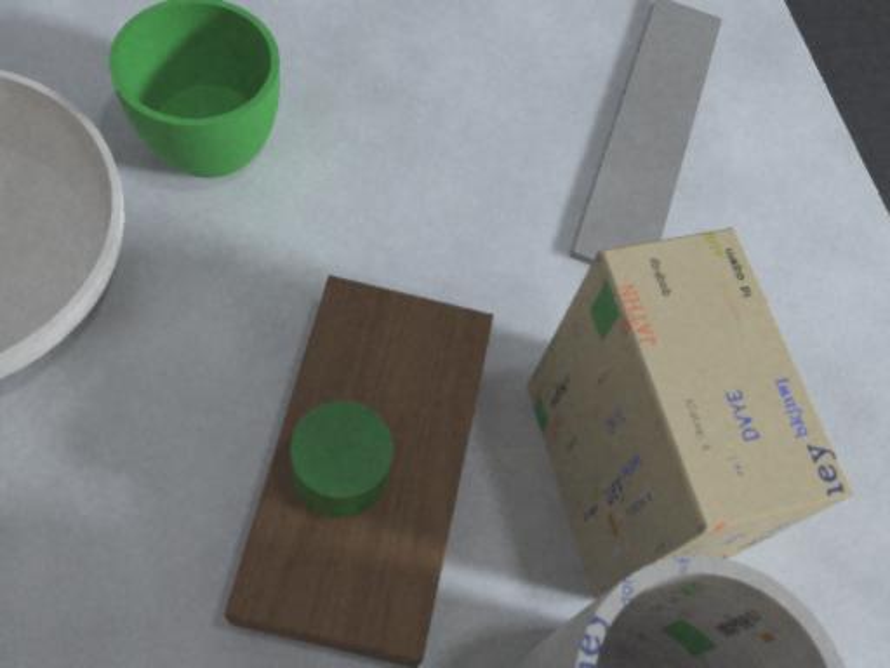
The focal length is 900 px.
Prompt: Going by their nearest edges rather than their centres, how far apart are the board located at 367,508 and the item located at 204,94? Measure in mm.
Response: approximately 54 millimeters

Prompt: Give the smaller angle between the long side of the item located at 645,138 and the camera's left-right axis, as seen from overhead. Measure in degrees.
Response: approximately 71 degrees

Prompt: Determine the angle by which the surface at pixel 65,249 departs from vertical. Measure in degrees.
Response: approximately 90 degrees

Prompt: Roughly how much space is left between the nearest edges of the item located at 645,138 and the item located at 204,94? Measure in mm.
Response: approximately 113 millimeters

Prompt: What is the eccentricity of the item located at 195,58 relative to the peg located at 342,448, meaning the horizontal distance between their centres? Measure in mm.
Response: approximately 140 millimeters

